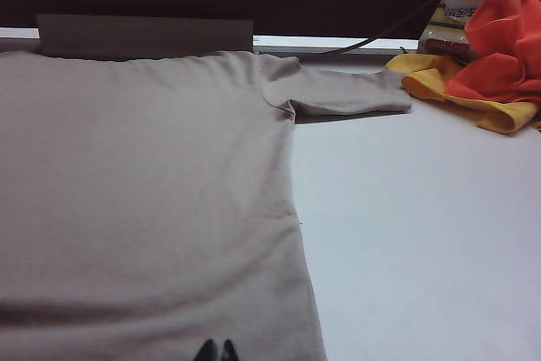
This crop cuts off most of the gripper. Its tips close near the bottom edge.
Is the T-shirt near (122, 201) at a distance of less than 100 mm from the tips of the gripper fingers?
nope

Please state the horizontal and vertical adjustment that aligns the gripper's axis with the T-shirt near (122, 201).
left by 113 mm, down by 119 mm

